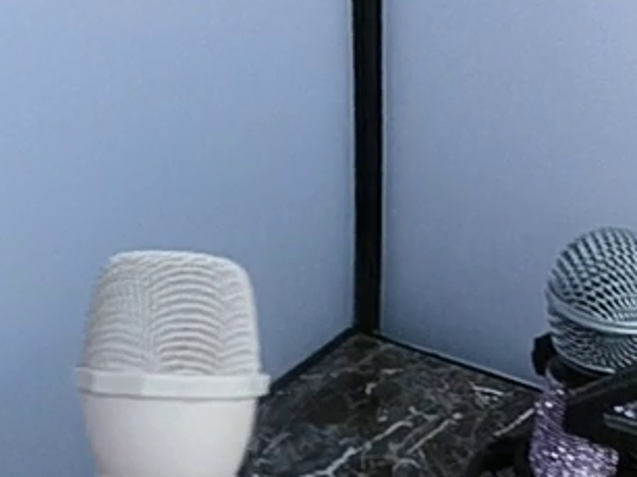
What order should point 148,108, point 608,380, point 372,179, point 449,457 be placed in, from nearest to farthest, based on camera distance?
point 608,380
point 148,108
point 449,457
point 372,179

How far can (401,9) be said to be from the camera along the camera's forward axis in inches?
36.35

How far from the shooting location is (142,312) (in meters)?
0.158

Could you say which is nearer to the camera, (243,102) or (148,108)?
(148,108)

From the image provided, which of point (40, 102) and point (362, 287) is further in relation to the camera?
point (362, 287)

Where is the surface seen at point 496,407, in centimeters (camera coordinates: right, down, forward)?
(22.5, 20.8, 85.5)

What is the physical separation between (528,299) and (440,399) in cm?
19.0

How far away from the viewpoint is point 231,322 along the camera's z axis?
0.166m

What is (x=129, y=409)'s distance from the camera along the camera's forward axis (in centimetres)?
15.2

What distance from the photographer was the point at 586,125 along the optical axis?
2.688ft

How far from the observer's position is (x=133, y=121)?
2.207 feet

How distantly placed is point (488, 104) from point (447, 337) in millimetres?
358

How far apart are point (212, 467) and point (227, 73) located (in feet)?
2.140

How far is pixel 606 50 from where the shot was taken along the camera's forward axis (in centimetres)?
77.4

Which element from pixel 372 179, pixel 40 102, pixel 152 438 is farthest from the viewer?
pixel 372 179

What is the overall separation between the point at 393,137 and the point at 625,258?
76.3 centimetres

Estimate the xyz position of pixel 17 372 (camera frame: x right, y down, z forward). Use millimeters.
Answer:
(-278, 118, 607)

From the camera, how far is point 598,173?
32.53 inches

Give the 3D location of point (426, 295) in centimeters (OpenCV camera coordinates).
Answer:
(16.0, 8.4, 104.9)

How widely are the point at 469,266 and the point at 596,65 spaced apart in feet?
1.106

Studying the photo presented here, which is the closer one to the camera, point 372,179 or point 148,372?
point 148,372

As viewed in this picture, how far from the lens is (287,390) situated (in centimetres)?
90.4

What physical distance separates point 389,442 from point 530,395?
0.212 m
